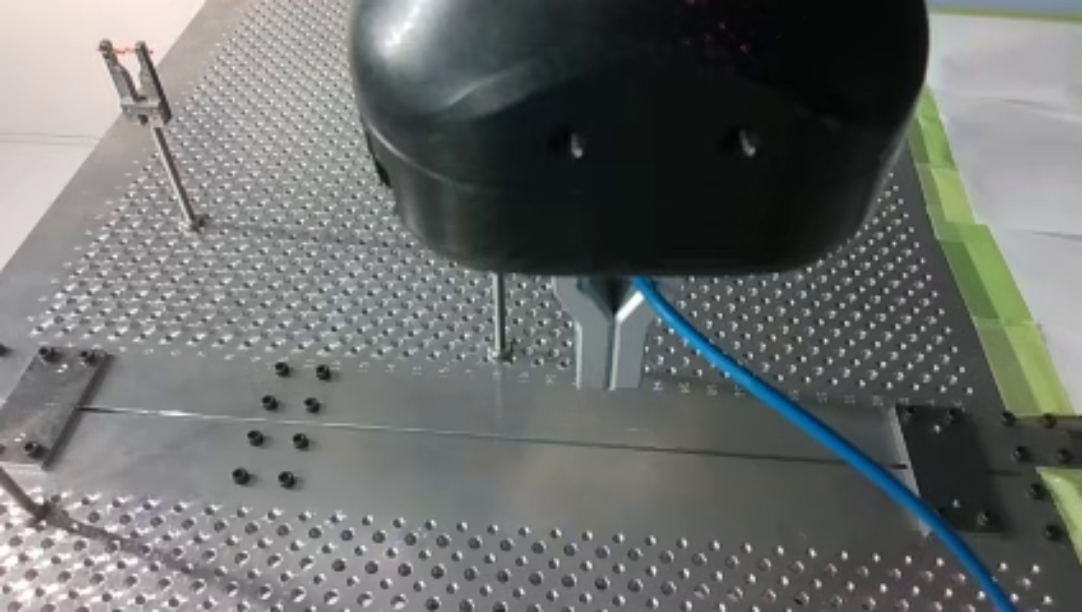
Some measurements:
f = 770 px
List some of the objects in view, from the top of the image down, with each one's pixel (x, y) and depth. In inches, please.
metal post with clamp: [149, 105]; 22.9 in
thin metal rod: [190, 218]; 26.5 in
thin metal rod: [501, 350]; 23.1 in
thin metal rod: [8, 485]; 18.2 in

